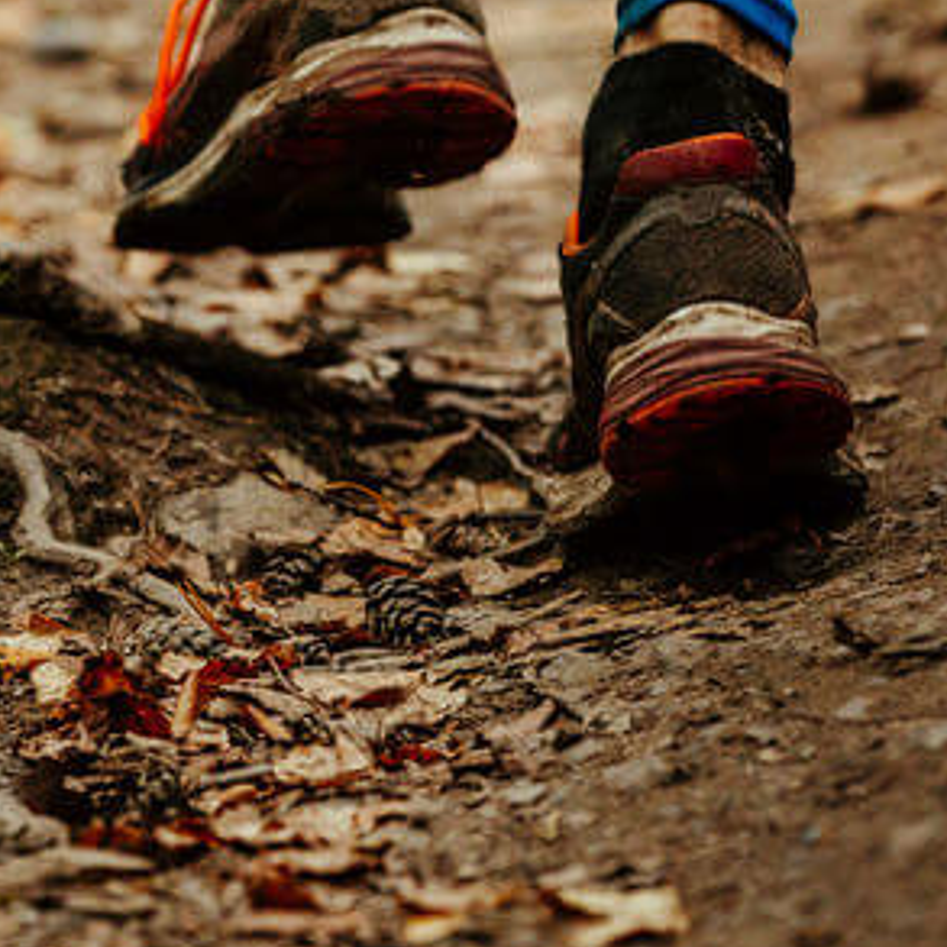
Tell me how wide the black running shoe at x=693, y=286 is. I need it in m. Round it.
Around 0.1 m.

Now find how far the black running shoe at x=693, y=286 is from the orange shoelace at x=189, y=27. I need it in m. Round it.
Around 0.3 m.

